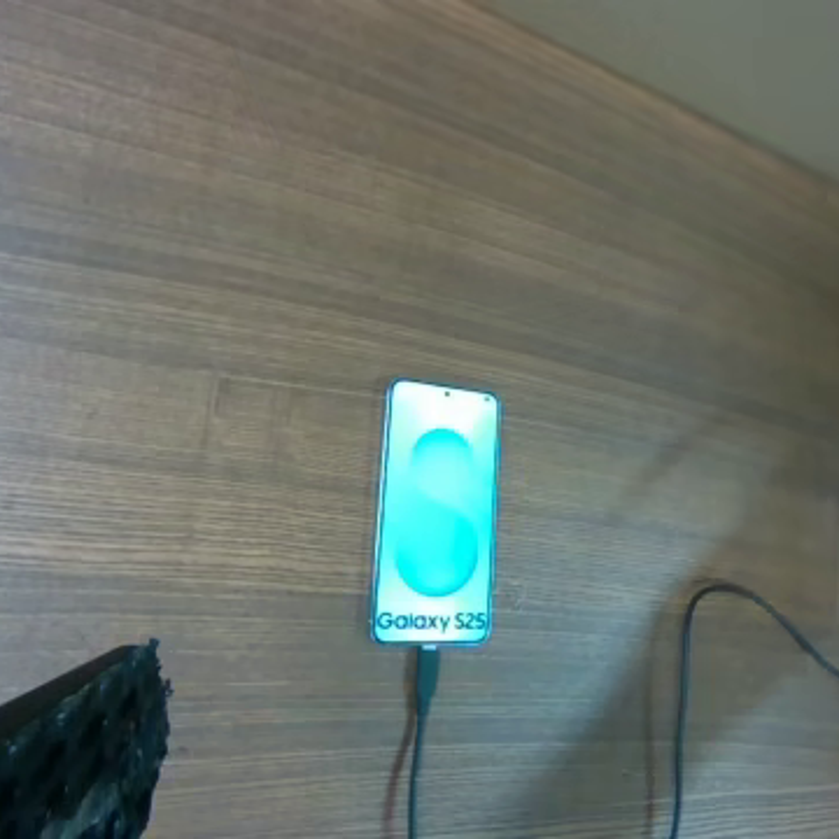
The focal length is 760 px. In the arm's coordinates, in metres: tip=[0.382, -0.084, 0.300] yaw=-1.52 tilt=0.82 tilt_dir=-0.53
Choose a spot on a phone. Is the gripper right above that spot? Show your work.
Phone: pixel (439, 469)
Where the gripper would land: (196, 600)
Error right in the image ≈ 0.122 m
Error up in the image ≈ 0.073 m
Image right, in the arm's axes = (cos(yaw), sin(yaw)) = (cos(-1.52), sin(-1.52)) = (0.051, -0.999)
Image up, in the arm's axes = (-sin(yaw), cos(yaw)) = (0.999, 0.051)
Move = error right × image right + error up × image up = 0.122 × (0.051, -0.999) + 0.073 × (0.999, 0.051) = (0.079, -0.118) m
Goal = tip + move = (0.382, -0.084) + (0.079, -0.118) = (0.461, -0.202) m
Length of the move = √(0.079² + (-0.118)²) = 0.142 m
Lined up (within 0.02 m)? 0.142 ≥ 0.02, so no
